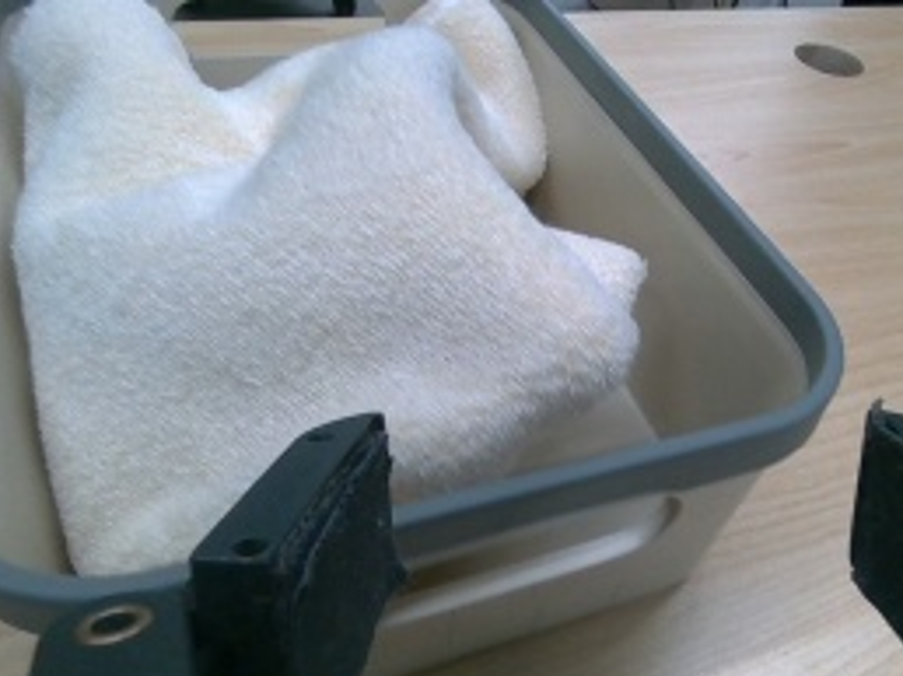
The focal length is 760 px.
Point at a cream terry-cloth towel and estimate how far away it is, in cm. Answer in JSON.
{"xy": [295, 271], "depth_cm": 15.3}
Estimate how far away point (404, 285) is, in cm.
15.1
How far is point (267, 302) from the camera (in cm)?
15.4
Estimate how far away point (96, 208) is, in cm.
17.5
